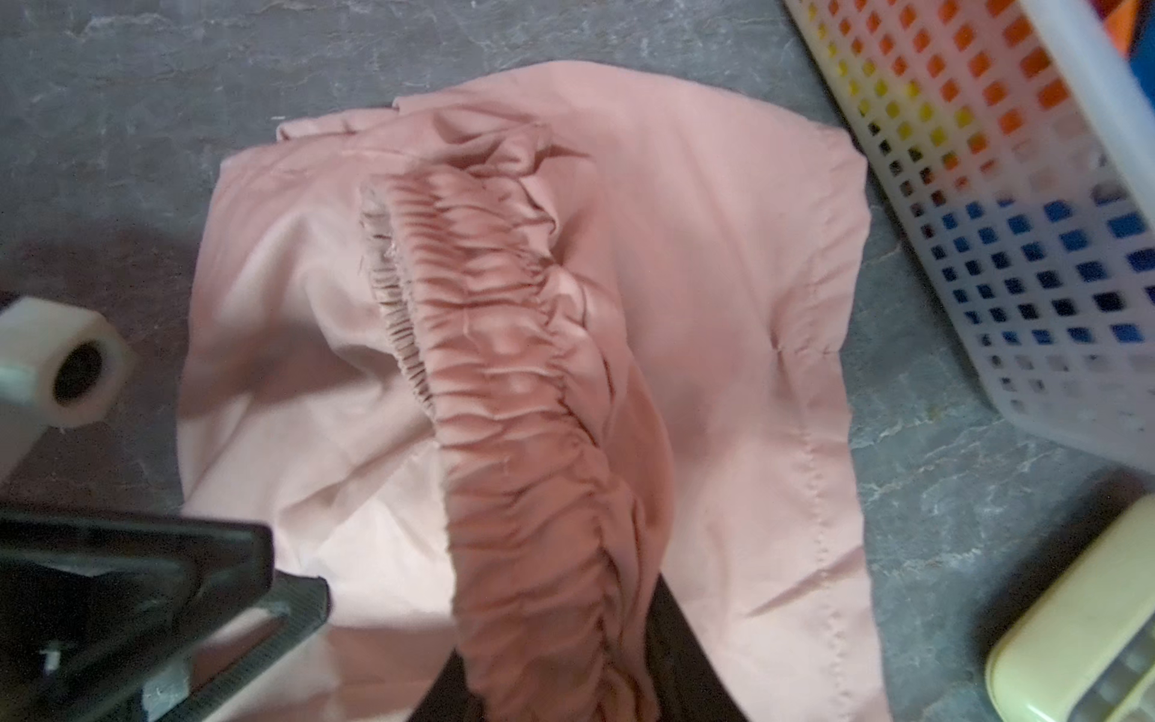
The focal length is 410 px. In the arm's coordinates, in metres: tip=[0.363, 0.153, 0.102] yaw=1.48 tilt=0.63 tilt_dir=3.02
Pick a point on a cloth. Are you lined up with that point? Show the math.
Cloth: pixel (675, 204)
Going straight down, the gripper lands at: (565, 582)
Gap right in the picture ≈ 0.056 m
Gap up in the picture ≈ 0.131 m
Picture right, in the arm's axes = (cos(yaw), sin(yaw)) = (cos(1.48), sin(1.48)) = (0.091, 0.996)
Picture up, in the arm's axes = (-sin(yaw), cos(yaw)) = (-0.996, 0.091)
Move = gap right · picture right + gap up · picture up = 0.056 · (0.091, 0.996) + 0.131 · (-0.996, 0.091) = (-0.125, 0.068) m
Target = tip + move = (0.363, 0.153) + (-0.125, 0.068) = (0.238, 0.221) m
Length of the move = √((-0.125)² + 0.068²) = 0.142 m
Lined up (within 0.02 m)? 0.142 ≥ 0.02, so no
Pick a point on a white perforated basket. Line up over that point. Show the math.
White perforated basket: pixel (964, 98)
Going straight down, the gripper lands at: (565, 582)
Gap right in the picture ≈ 0.146 m
Gap up in the picture ≈ 0.141 m
Picture right, in the arm's axes = (cos(yaw), sin(yaw)) = (cos(1.48), sin(1.48)) = (0.091, 0.996)
Picture up, in the arm's axes = (-sin(yaw), cos(yaw)) = (-0.996, 0.091)
Move = gap right · picture right + gap up · picture up = 0.146 · (0.091, 0.996) + 0.141 · (-0.996, 0.091) = (-0.127, 0.158) m
Target = tip + move = (0.363, 0.153) + (-0.127, 0.158) = (0.236, 0.311) m
Length of the move = √((-0.127)² + 0.158²) = 0.203 m
Lined up before the move (within 0.02 m)? 0.203 ≥ 0.02, so no
